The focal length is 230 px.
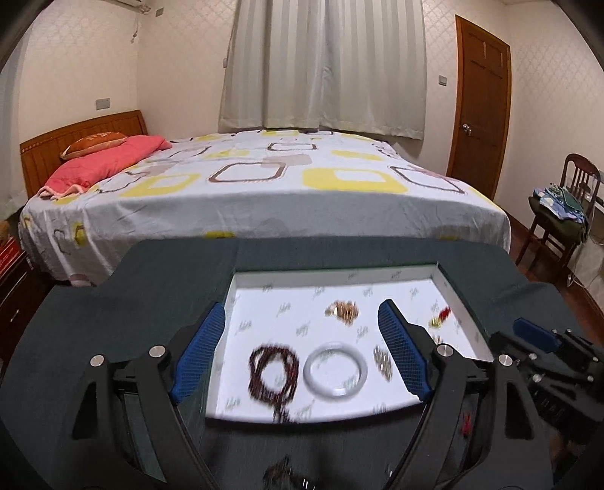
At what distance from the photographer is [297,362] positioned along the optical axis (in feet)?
0.778

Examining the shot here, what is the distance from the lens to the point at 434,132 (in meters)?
1.669

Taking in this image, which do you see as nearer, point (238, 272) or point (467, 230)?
point (238, 272)

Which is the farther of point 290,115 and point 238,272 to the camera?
point 290,115

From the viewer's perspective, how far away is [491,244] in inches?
19.25

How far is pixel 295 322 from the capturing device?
28.8cm

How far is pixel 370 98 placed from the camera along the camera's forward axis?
4.850 feet

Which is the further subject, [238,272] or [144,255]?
[144,255]

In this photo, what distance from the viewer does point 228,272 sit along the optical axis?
381 mm

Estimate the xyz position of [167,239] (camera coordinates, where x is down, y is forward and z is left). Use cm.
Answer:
(-1.1, 51.2, 33.7)

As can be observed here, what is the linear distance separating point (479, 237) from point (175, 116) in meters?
2.222

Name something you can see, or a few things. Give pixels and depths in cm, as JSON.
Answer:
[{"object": "tray", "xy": [332, 273], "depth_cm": 33.5}]

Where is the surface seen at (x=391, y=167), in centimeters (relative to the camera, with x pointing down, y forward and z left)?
(-26.2, 73.6, -30.8)

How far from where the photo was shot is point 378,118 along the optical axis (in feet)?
5.120

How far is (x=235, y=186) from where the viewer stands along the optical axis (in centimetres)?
54.6

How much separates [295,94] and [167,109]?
1.137 meters

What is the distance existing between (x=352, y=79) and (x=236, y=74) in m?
0.891

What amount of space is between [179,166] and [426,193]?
86.9 cm
